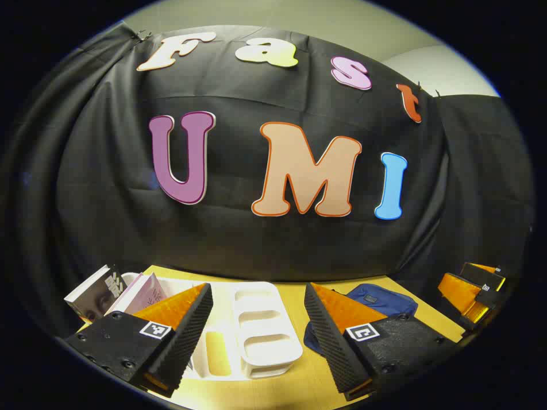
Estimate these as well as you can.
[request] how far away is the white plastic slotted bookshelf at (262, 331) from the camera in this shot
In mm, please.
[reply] 241 millimetres
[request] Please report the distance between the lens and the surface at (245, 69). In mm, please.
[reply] 440 millimetres
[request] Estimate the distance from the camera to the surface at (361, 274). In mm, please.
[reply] 698 millimetres
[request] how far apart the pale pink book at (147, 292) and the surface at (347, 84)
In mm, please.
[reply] 857 millimetres
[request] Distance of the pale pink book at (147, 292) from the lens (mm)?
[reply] 226 millimetres
